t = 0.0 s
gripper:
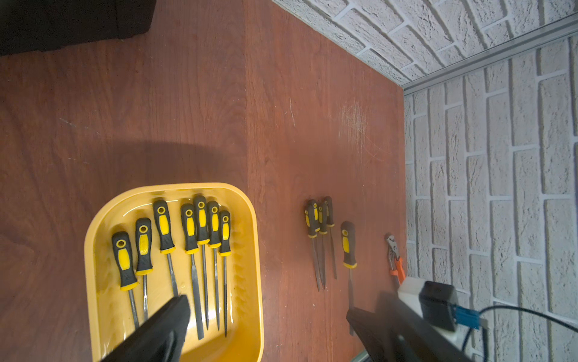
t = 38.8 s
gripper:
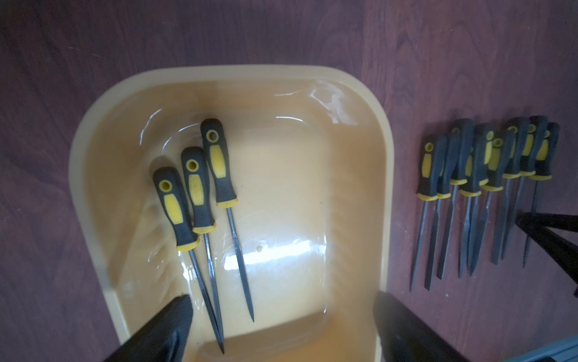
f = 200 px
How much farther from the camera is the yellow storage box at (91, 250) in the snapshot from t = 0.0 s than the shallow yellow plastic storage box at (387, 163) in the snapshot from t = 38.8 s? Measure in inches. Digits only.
2.2
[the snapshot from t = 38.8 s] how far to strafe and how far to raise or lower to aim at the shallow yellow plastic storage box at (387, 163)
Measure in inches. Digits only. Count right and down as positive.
(+2.4, -1.8)
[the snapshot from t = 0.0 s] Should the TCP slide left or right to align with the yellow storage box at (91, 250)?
left
